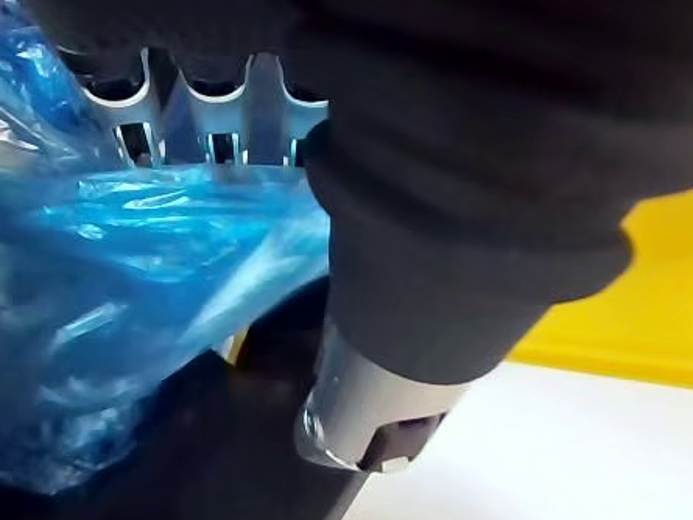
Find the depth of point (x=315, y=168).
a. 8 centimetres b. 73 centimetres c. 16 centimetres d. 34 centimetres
a

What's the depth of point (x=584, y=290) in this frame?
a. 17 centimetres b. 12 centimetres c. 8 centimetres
c

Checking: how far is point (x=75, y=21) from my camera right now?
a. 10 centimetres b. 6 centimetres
b

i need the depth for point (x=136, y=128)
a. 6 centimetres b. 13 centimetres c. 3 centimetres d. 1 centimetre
b

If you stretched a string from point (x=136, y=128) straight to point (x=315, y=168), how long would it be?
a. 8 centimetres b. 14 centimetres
a

